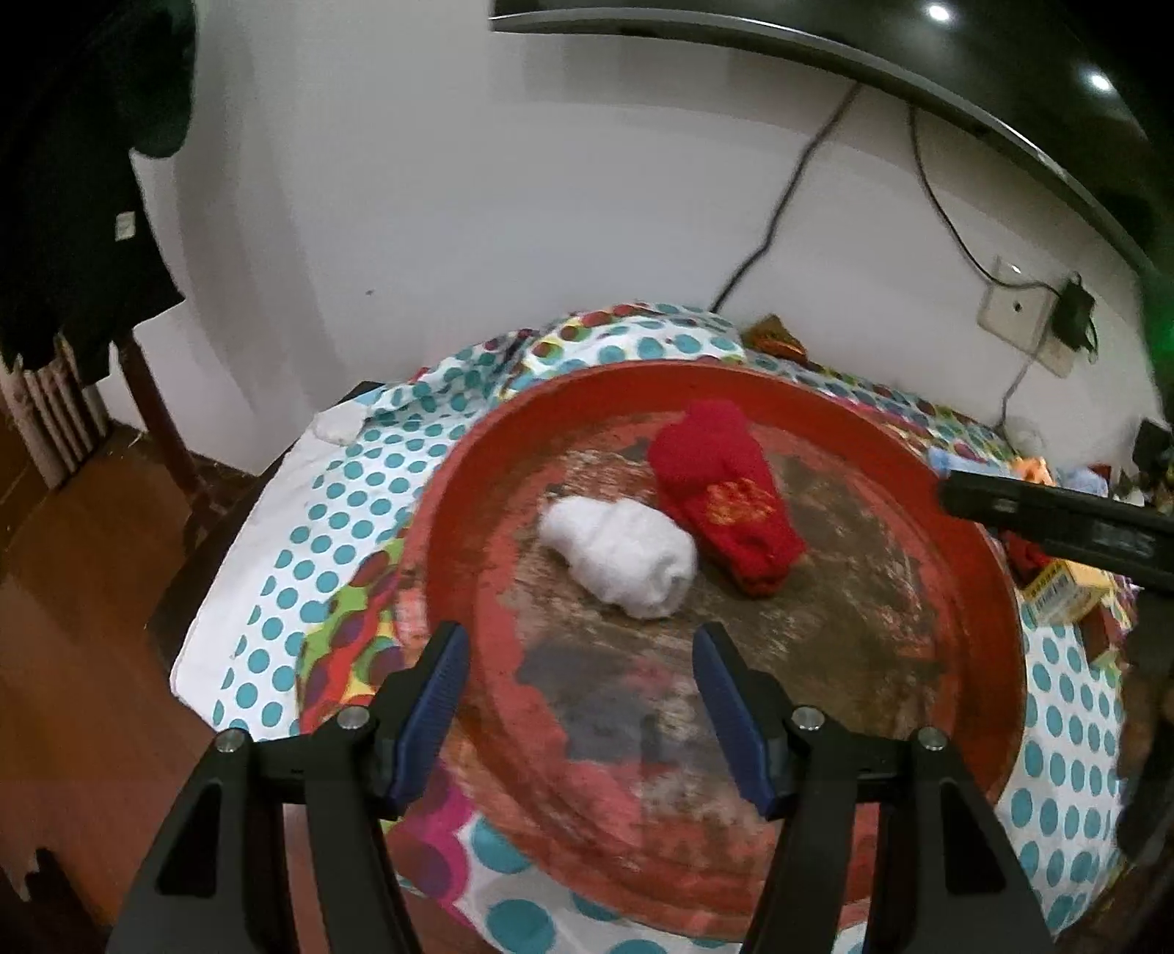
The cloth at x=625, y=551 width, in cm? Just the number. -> 4.5
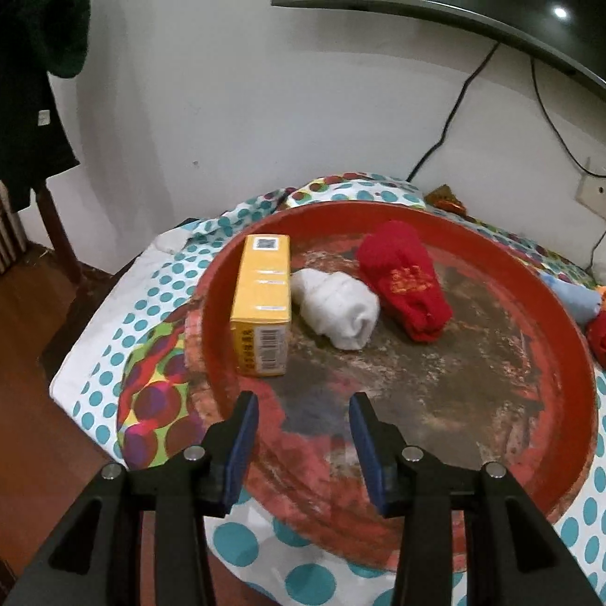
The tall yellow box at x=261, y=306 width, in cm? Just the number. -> 3.1
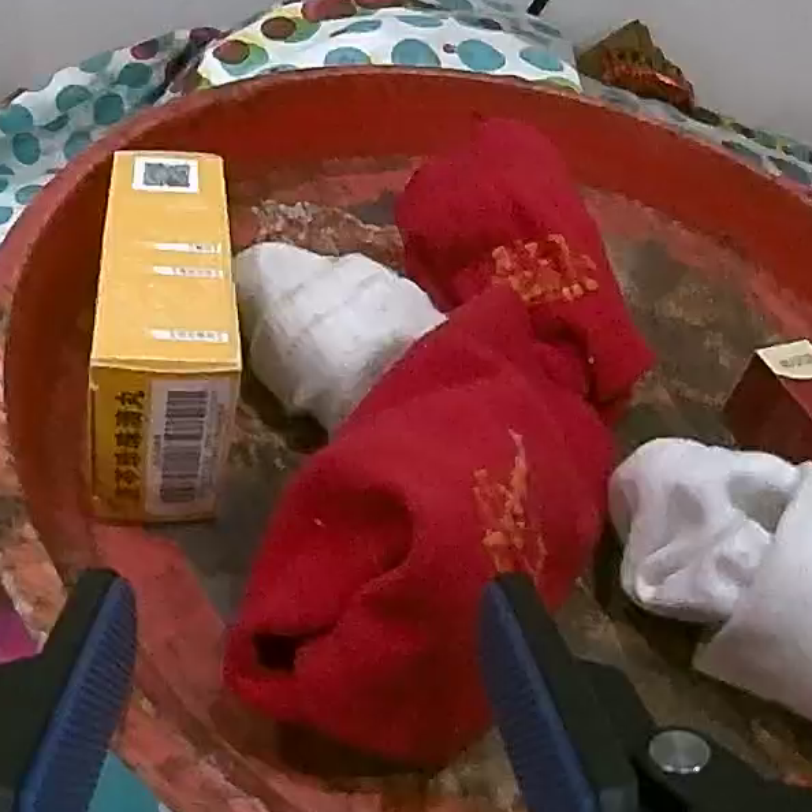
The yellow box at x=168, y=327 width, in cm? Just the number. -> 3.0
